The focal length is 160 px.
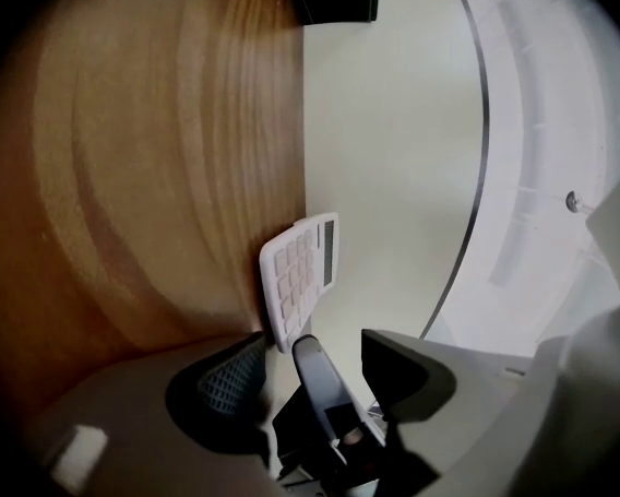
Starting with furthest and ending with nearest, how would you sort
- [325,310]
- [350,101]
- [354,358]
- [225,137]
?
[354,358] > [325,310] > [350,101] > [225,137]

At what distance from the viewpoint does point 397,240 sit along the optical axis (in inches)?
8.94

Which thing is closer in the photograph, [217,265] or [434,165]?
[217,265]

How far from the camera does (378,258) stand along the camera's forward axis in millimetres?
246

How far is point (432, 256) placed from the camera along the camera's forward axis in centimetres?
22.3

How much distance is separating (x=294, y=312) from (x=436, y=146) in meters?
0.263

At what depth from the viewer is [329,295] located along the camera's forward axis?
0.982ft

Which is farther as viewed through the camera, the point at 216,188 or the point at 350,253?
the point at 350,253

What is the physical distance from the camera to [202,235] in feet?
0.213

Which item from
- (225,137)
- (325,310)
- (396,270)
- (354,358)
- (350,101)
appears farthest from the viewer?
(354,358)

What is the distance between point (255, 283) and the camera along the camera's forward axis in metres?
0.120

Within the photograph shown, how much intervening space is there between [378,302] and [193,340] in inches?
11.41

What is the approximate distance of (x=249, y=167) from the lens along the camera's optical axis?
0.094 metres

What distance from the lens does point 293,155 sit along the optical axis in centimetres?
16.6

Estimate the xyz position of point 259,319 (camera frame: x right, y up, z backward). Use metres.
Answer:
(-0.042, -0.058, -0.126)

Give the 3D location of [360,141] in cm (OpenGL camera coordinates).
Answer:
(6.3, 13.7, -18.3)

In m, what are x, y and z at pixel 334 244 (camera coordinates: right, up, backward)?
(0.033, 0.006, -0.223)

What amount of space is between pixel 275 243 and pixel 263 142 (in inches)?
2.90

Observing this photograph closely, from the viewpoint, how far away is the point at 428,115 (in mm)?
146

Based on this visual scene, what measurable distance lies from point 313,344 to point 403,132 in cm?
25.6

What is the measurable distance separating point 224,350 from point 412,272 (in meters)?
0.276

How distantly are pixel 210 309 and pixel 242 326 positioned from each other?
0.036 metres
